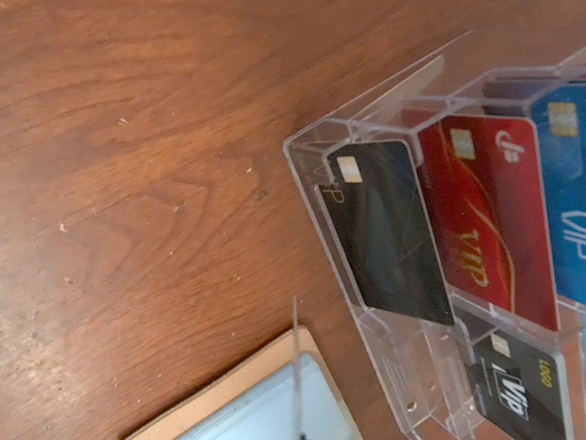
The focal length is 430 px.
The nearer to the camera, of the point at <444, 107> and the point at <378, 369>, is the point at <444, 107>.
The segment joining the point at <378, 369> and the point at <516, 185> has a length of 5 inches.
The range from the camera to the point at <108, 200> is 7 inches.
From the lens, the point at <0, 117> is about 6 inches away.
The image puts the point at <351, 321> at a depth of 9 inches.
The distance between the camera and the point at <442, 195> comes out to 7 inches.
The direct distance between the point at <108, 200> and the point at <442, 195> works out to 5 inches.
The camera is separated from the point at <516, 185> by 6 inches.
